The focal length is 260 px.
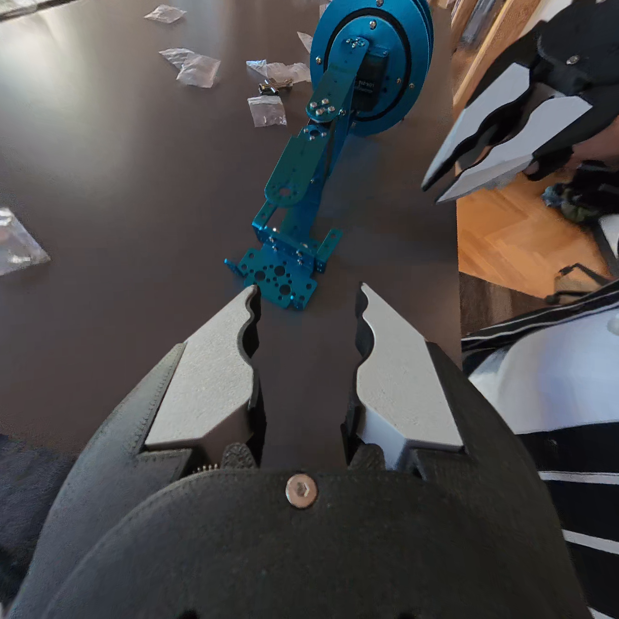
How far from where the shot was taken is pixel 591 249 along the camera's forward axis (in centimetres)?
210.6

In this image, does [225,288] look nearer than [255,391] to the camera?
No

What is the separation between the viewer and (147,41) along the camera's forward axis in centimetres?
35.2

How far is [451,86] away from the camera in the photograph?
45.0cm

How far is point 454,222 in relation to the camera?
26.6 cm

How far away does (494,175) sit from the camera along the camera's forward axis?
20.0cm

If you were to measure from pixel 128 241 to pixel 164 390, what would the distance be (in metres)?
0.167

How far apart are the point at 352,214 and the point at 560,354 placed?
0.668ft

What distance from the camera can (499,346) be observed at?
29.0cm

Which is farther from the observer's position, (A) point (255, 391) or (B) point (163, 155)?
(B) point (163, 155)

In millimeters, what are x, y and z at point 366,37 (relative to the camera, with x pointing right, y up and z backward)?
(53, 255, -243)

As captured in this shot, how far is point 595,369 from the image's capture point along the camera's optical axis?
0.172 metres

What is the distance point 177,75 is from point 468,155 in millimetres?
353

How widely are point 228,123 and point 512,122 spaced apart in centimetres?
27.3

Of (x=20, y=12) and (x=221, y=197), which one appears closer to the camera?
(x=221, y=197)

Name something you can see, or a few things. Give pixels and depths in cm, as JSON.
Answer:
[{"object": "blue metal arm assembly", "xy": [301, 187], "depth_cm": 16.4}, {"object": "perforated plate", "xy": [280, 280], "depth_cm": 18.7}, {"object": "dark tabletop", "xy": [117, 201], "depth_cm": 21.0}]

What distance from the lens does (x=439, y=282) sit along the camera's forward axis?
0.223 m

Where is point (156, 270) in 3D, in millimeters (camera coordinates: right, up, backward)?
(-109, 27, -184)
